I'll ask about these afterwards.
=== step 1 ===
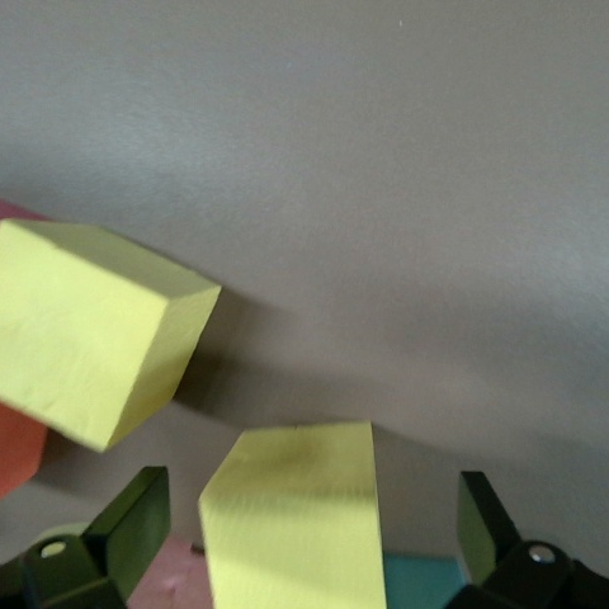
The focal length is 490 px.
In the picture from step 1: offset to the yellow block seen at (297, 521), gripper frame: 0.6 centimetres left, 0.8 centimetres down, 0.2 centimetres back
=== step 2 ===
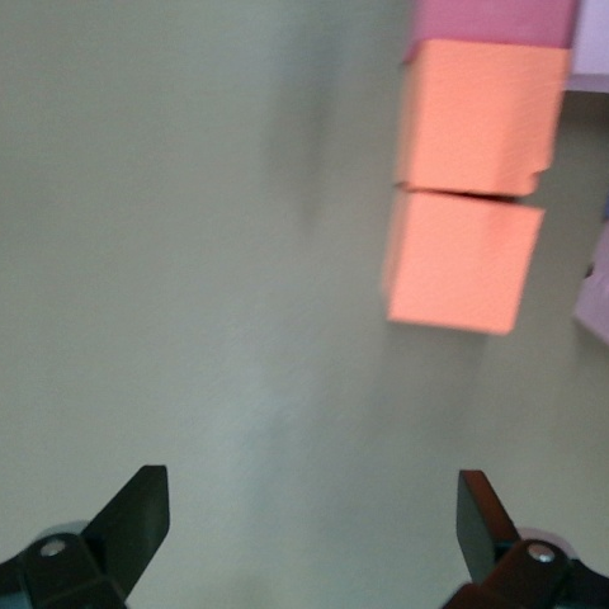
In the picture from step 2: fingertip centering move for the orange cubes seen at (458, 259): 6.2 centimetres right, 8.0 centimetres up
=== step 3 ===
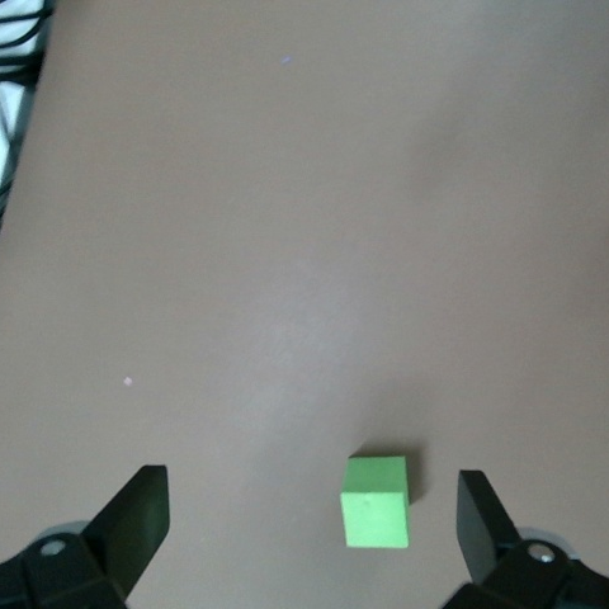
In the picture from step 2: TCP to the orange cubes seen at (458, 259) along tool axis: 6.7 centimetres
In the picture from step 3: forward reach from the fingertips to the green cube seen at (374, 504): 27.8 centimetres
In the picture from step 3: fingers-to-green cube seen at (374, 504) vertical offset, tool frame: 14.2 centimetres down
